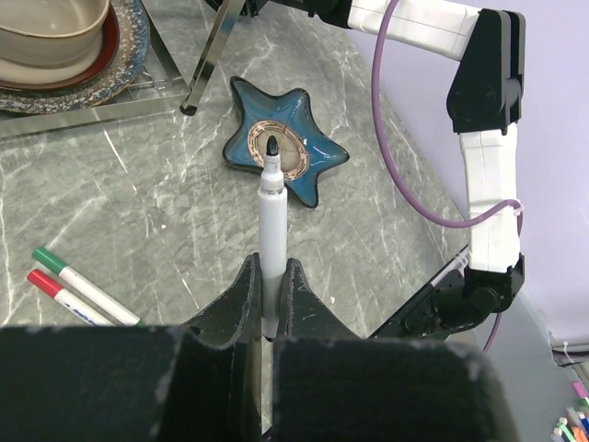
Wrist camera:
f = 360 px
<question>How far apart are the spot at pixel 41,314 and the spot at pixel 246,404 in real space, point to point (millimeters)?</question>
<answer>approximately 347 mm</answer>
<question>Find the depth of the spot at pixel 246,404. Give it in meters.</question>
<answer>approximately 0.062 m</answer>
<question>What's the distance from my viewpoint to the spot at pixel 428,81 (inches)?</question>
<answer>approximately 30.5 in</answer>
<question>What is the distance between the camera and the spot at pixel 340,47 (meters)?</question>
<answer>approximately 0.780 m</answer>
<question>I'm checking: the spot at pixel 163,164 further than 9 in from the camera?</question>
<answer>yes</answer>
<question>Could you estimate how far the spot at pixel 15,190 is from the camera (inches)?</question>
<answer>approximately 13.9 in</answer>
